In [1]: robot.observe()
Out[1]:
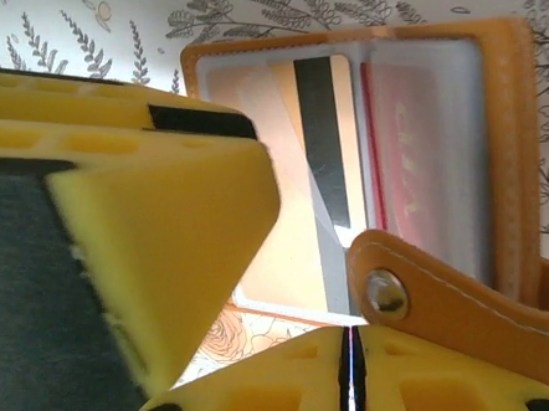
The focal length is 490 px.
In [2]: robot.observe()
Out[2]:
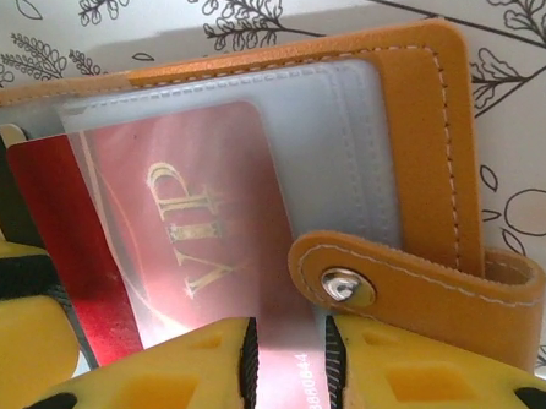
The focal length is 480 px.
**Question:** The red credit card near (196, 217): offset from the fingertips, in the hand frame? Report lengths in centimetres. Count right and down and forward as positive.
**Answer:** -2, -2, +1

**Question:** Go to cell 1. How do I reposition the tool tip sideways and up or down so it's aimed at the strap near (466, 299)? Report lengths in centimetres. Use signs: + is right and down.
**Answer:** +2, -2

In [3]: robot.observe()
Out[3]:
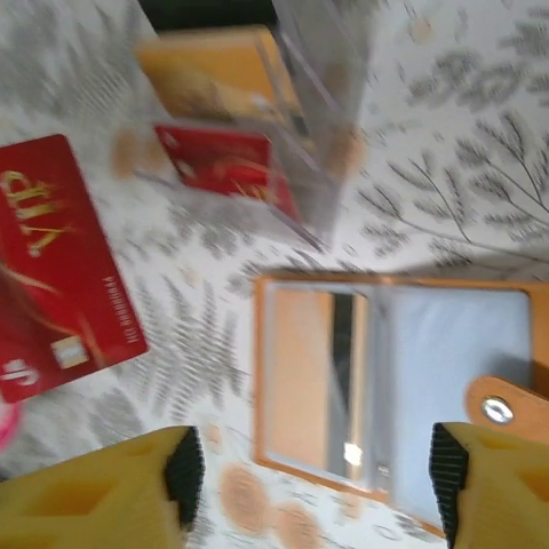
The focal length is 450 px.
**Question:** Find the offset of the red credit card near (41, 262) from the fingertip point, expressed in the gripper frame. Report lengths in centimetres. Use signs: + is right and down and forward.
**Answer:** -9, -1, +7

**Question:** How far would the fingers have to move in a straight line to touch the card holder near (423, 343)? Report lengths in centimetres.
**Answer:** 10

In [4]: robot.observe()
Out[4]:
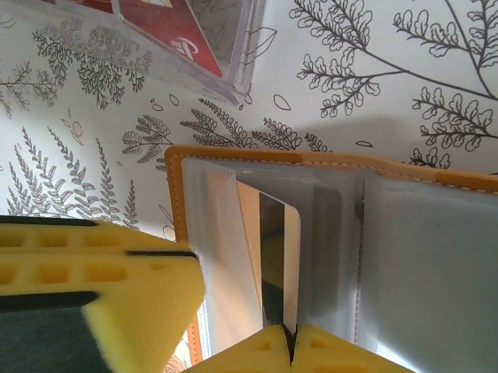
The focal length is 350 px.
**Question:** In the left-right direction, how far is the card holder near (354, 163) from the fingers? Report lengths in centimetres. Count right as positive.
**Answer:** +2

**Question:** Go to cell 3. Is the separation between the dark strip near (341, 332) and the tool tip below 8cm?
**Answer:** No.

